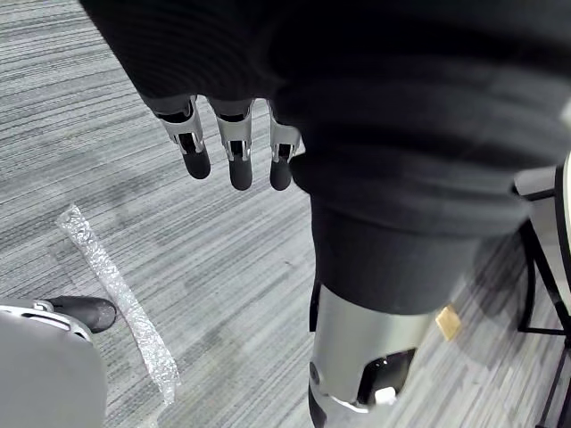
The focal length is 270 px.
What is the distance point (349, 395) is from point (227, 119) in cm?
12.7

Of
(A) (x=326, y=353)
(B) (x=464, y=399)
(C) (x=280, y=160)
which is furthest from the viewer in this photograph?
(B) (x=464, y=399)

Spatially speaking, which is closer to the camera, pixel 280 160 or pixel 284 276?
pixel 280 160

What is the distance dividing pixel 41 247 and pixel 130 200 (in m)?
0.171

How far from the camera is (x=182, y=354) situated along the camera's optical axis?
0.556m

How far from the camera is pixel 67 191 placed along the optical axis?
52.0cm

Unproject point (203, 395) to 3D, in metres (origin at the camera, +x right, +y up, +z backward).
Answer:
(-0.185, -0.368, -0.563)

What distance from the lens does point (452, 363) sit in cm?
97.3

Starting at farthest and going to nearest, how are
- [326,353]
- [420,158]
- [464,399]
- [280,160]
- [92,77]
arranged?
1. [464,399]
2. [92,77]
3. [280,160]
4. [326,353]
5. [420,158]

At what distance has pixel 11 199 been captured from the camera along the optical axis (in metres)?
0.476

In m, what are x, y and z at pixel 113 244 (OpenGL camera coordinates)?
(-0.356, -0.045, -0.534)

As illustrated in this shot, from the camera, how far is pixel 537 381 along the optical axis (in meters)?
1.259

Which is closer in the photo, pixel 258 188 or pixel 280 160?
pixel 280 160

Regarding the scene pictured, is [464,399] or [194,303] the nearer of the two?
[194,303]

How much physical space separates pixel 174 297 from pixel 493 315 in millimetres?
1313

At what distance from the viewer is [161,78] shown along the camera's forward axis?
76 millimetres

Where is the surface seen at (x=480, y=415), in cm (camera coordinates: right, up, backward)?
(73.5, -74.7, -100.5)

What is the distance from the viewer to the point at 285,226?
2.373ft

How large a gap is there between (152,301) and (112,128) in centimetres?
38.1

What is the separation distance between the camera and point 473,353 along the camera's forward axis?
1044 mm

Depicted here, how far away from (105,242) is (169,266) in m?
0.127

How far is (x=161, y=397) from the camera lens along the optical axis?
52.6 cm

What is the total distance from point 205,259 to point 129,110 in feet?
1.233
